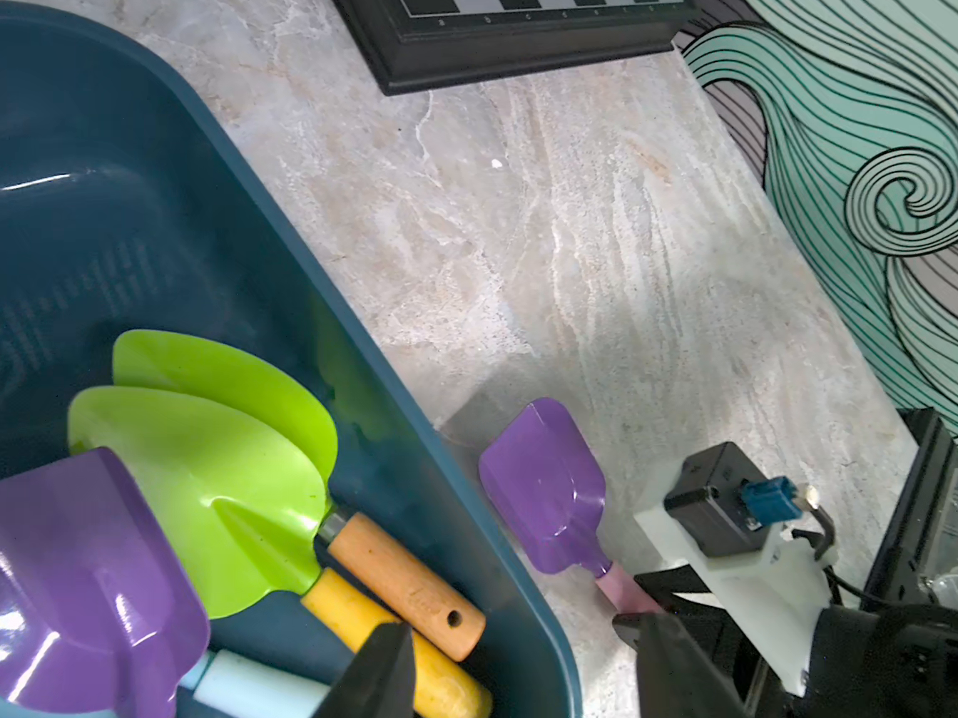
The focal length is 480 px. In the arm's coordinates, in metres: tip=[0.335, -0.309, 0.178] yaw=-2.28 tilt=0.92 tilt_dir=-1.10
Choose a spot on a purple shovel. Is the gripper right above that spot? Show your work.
Purple shovel: at (543, 482)
Going straight down, the gripper lands at: (378, 591)
Error right in the image ≈ 0.083 m
Error up in the image ≈ 0.050 m
Image right, in the arm's axes = (cos(yaw), sin(yaw)) = (cos(-2.28), sin(-2.28)) = (-0.651, -0.759)
Image up, in the arm's axes = (-sin(yaw), cos(yaw)) = (0.759, -0.651)
Move = error right * image right + error up * image up = 0.083 * (-0.651, -0.759) + 0.050 * (0.759, -0.651) = (-0.016, -0.096) m
New position = tip + move = (0.335, -0.309) + (-0.016, -0.096) = (0.319, -0.405) m
Length of the move = sqrt((-0.016)^2 + (-0.096)^2) = 0.097 m
Lined up (within 0.02 m)? 0.097 >= 0.02, so no
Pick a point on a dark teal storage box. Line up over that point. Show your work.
Dark teal storage box: at (63, 212)
Going straight down, the gripper lands at: (378, 591)
Error right in the image ≈ -0.152 m
Error up in the image ≈ 0.150 m
Image right, in the arm's axes = (cos(yaw), sin(yaw)) = (cos(-2.28), sin(-2.28)) = (-0.651, -0.759)
Image up, in the arm's axes = (-sin(yaw), cos(yaw)) = (0.759, -0.651)
Move = error right * image right + error up * image up = -0.152 * (-0.651, -0.759) + 0.150 * (0.759, -0.651) = (0.213, 0.018) m
New position = tip + move = (0.335, -0.309) + (0.213, 0.018) = (0.548, -0.291) m
Length of the move = sqrt(0.213^2 + 0.018^2) = 0.214 m
Lined up before the move (within 0.02 m)? 0.214 >= 0.02, so no
